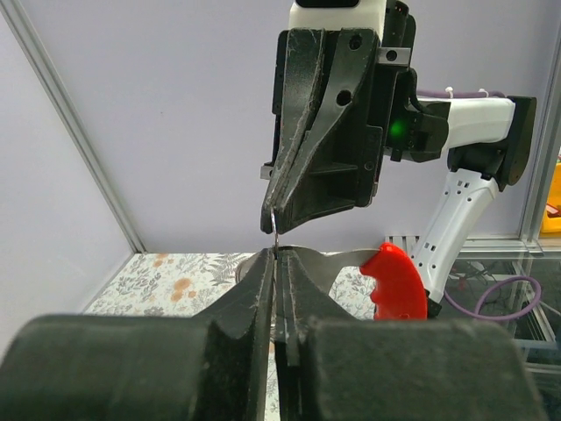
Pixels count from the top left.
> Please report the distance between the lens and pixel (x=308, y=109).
Somewhere near 176 millimetres.
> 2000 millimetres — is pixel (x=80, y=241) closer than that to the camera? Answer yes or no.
yes
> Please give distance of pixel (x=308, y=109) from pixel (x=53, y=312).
It's about 874 millimetres.
